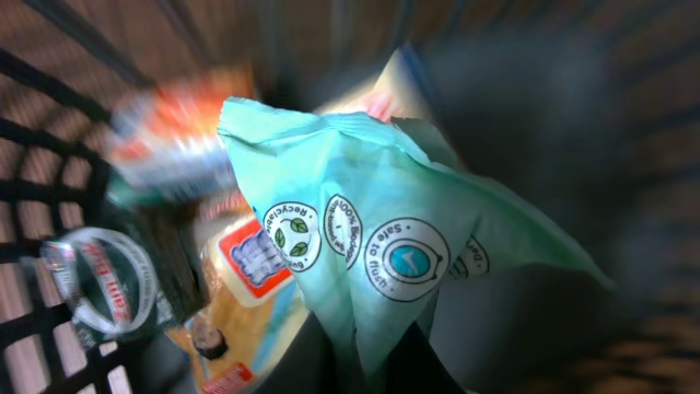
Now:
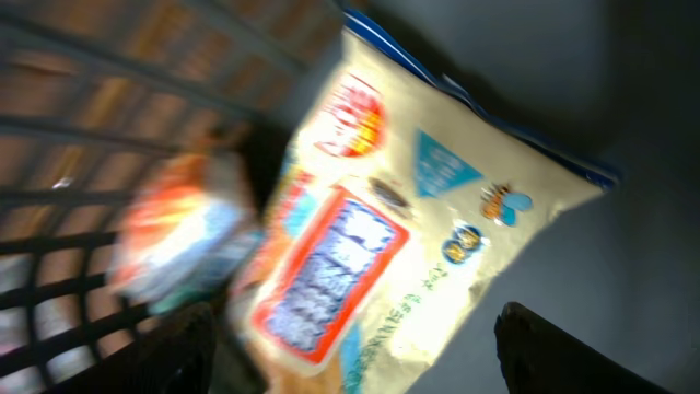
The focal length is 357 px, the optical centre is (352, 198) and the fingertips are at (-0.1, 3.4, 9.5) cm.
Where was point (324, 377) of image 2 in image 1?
[256, 311]
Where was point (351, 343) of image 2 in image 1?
[287, 292]
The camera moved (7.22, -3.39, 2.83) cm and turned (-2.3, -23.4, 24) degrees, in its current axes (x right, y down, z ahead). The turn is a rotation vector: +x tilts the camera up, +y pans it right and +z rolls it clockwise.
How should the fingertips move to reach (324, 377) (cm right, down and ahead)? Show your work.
Same point in image 1: (256, 311)
Lens distortion: small
Corrected for the turn = (256, 311) rotated by (2.3, 23.4, -24) degrees = (451, 294)
Shift in x = 451 − 324 = 127 px
Pixels from centre = 451 − 352 = 99 px
Depth = (focal length × move right − pixels from centre × move ahead) / shift = (357 × 7.22 − 99 × 2.83) / 127 = (2577.54 − 280.17) / 127 = 2297.37 / 127 = 18.1 cm
Right of the camera = (x − centre x) × depth / focal length = (324 − 352) × 18.1 / 357 = -1.4 cm
Down from the camera = (y − centre y) × depth / focal length = (377 − 198) × 18.1 / 357 = 9.1 cm
From the fingertips = (right, down, depth) − fingertips = (-1.4, 9.1, 18.1) − (-0.1, 3.4, 9.5) = (-1.3, 5.7, 8.6) cm
If I closed now, would that point be between the fingertips? no
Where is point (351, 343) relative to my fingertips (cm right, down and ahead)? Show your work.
Same point in image 1: (287, 292)
Lens distortion: small
Corrected for the turn = (287, 292) rotated by (2.3, 23.4, -24) degrees = (473, 267)
Shift in x = 473 − 351 = 122 px
Pixels from centre = 473 − 352 = 121 px
Depth = (focal length × move right − pixels from centre × move ahead) / shift = (357 × 7.22 − 121 × 2.83) / 122 = (2577.54 − 342.43) / 122 = 2235.11 / 122 = 18.3 cm
Right of the camera = (x − centre x) × depth / focal length = (351 − 352) × 18.3 / 357 = -0.1 cm
Down from the camera = (y − centre y) × depth / focal length = (343 − 198) × 18.3 / 357 = 7.4 cm
From the fingertips = (right, down, depth) − fingertips = (-0.1, 7.4, 18.3) − (-0.1, 3.4, 9.5) = (0.0, 4.0, 8.8) cm
If I closed now, would that point be between the fingertips? no
